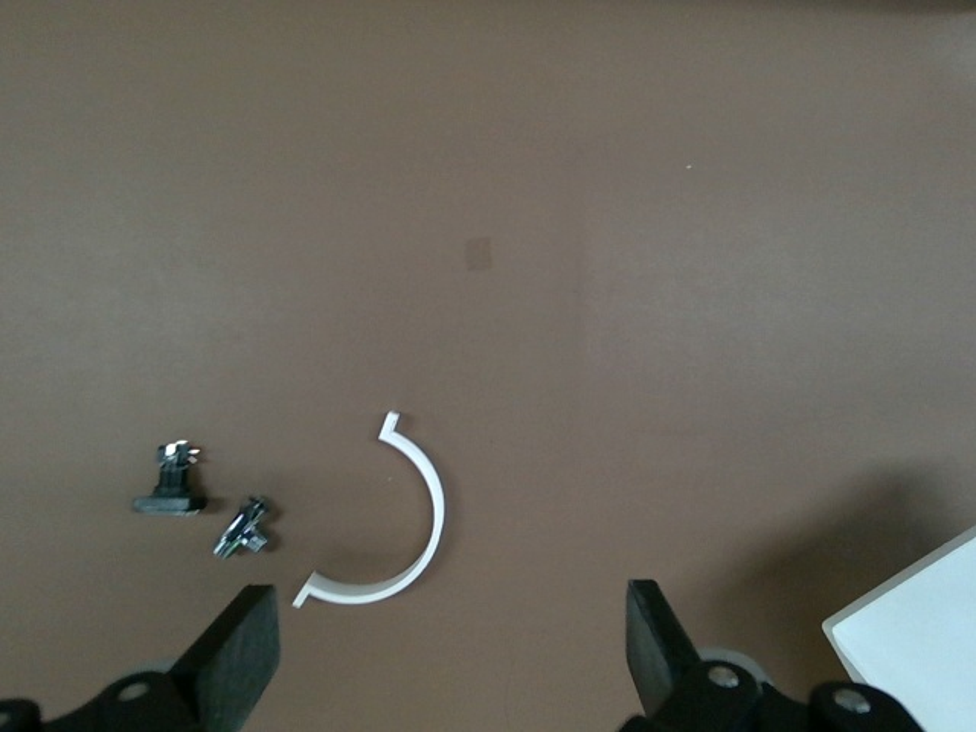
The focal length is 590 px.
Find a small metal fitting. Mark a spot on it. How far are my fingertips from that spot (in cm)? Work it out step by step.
Where the fingertips would meet: at (455, 596), depth ≈ 16.4 cm
Small metal fitting: at (241, 532), depth ≈ 52.7 cm
Forward = object depth − fingertip depth = 52.7 − 16.4 = 36.3 cm
Right of the fingertips ≈ -21.5 cm
Down from the fingertips ≈ 8.1 cm
Distance = √(forward² + right² + down²) = √(36.3² + (-21.5)² + 8.1²) = 43.0 cm
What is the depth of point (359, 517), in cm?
54.5
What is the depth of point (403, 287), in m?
0.544
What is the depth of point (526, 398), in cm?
54.9
